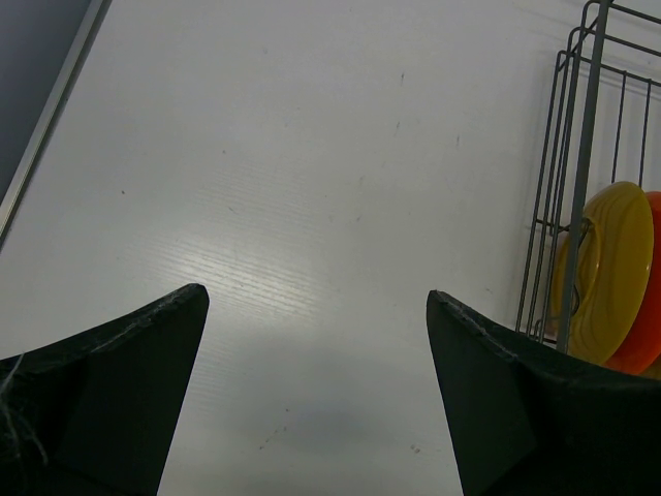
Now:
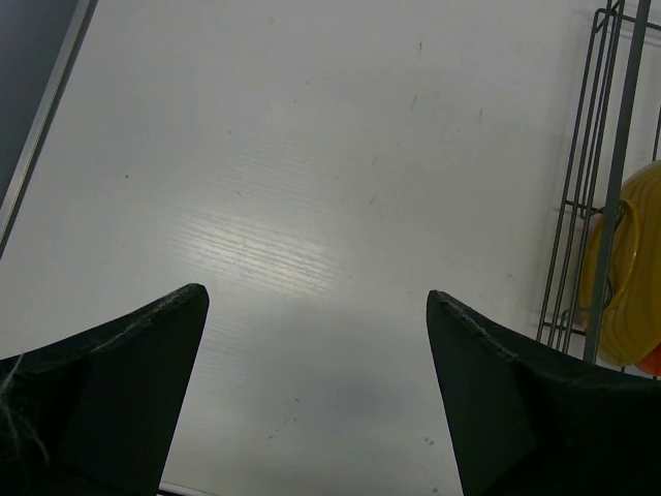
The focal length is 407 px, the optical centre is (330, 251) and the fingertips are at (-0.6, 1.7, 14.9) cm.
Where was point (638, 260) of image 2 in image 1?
[601, 270]
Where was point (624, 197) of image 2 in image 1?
[587, 215]
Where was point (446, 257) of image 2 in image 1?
[429, 272]
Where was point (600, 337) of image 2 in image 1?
[569, 343]
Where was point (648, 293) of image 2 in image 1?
[610, 301]
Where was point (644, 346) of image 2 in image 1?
[608, 349]
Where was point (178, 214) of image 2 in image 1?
[171, 228]
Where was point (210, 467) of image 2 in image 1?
[199, 479]
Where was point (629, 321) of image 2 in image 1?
[594, 327]
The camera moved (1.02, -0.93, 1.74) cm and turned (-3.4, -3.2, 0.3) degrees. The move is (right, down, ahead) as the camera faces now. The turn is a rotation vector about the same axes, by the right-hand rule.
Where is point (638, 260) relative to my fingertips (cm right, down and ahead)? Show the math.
Same point in image 1: (601, 270)
Lens distortion: small
Without the rotation = (601, 270) rotated by (3.4, 3.2, -0.3) degrees = (635, 245)
Shift in y = 245 - 260 = -15 px
Pixels from centre = 245 - 251 = -6 px
Depth = (focal length * move down - pixels from centre * move ahead) / shift = (407 * (-0.93) - (-6) * 1.74) / (-15) = (-378.51 - (-10.44)) / (-15) = -368.07 / (-15) = 24.5 cm
Right of the camera ~ 18.8 cm
Down from the camera ~ 0.5 cm
From the fingertips = (right, down, depth) - fingertips = (18.8, 0.5, 24.5) - (-0.6, 1.7, 14.9) = (19.4, -1.2, 9.6) cm
If I closed now, would that point be between the fingertips? no
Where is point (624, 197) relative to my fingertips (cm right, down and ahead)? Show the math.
Same point in image 1: (587, 215)
Lens distortion: small
Without the rotation = (587, 215) rotated by (3.4, 3.2, -0.3) degrees = (622, 187)
Shift in y = 187 - 197 = -10 px
Pixels from centre = 187 - 251 = -64 px
Depth = (focal length * move down - pixels from centre * move ahead) / shift = (407 * (-0.93) - (-64) * 1.74) / (-10) = (-378.51 - (-111.36)) / (-10) = -267.15 / (-10) = 26.7 cm
Right of the camera ~ 19.5 cm
Down from the camera ~ -3.6 cm
From the fingertips = (right, down, depth) - fingertips = (19.5, -3.6, 26.7) - (-0.6, 1.7, 14.9) = (20.1, -5.3, 11.8) cm
If I closed now, would that point be between the fingertips? no
